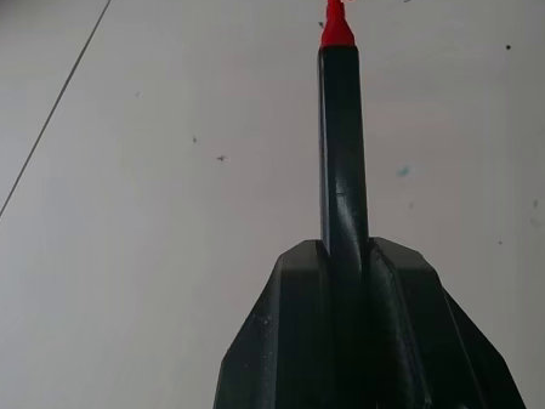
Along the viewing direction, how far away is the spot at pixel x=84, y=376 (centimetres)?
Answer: 17
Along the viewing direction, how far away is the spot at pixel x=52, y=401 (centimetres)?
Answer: 17
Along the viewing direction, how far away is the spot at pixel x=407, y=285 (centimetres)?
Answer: 7
